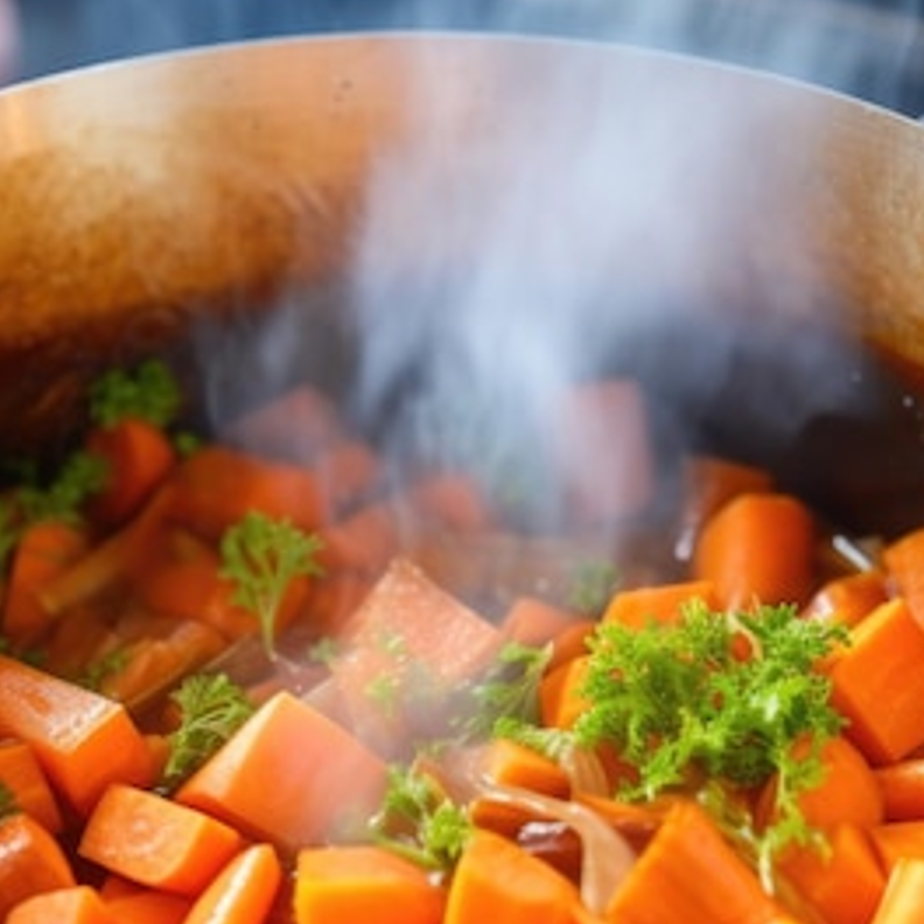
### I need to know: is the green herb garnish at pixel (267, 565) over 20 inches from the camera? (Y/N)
Y

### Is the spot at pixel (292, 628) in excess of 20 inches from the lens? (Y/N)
Y

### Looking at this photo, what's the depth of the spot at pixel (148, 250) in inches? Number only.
25.8

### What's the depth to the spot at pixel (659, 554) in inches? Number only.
25.7

